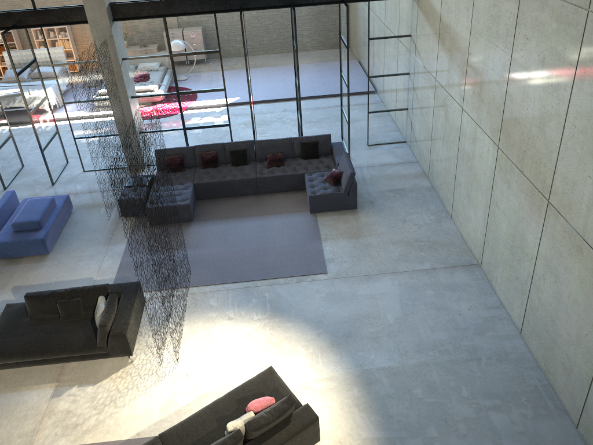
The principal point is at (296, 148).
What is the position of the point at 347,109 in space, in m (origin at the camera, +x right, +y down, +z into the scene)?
(1.15, -0.86, 11.38)

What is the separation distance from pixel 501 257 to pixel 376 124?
5212 mm

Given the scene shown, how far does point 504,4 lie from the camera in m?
6.79

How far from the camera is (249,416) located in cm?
560

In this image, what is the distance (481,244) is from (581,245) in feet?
9.30

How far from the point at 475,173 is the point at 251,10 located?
5556mm

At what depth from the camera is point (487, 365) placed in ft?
22.3

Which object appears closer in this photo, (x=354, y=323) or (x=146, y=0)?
(x=354, y=323)

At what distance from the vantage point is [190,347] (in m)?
7.35

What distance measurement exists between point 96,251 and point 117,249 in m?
0.38

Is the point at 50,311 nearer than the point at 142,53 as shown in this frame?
Yes

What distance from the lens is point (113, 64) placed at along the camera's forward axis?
1070 centimetres

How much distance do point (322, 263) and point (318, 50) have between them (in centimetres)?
1207

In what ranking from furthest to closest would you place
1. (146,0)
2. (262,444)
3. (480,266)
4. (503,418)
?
(146,0), (480,266), (503,418), (262,444)

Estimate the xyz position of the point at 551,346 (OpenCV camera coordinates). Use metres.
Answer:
(3.19, 2.48, 6.36)

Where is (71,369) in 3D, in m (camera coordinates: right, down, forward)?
(-3.16, 3.10, 7.14)

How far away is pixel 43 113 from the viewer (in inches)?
450

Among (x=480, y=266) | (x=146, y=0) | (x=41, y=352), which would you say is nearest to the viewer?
(x=41, y=352)

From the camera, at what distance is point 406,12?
1097cm

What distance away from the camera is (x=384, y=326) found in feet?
24.5

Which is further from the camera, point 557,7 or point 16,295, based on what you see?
point 16,295

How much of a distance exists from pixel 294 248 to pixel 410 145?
444cm

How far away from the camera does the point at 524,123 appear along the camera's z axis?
6.54m
